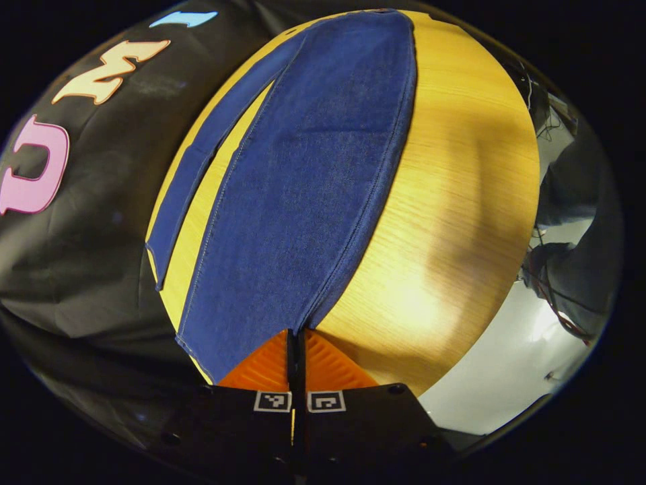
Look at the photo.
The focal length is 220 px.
Distance of the table seen at <455, 202> from the lens? Looks like 4.0 inches.
Distance of the jeans seen at <301, 174> from the lens? Looks like 6.4 inches.
Distance of point <304, 110> from the lens? Looks like 6.9 inches.
Distance of point <314, 192> from the lens? Looks like 6.0 inches.
Distance of point <404, 199> from the lens? Looks like 4.7 inches.
Distance of point <324, 370> from the lens? Looks like 3.5 inches.
Could you check which is nearer to the camera, point <457, 319> or point <237, 357>? It looks like point <457, 319> is nearer.
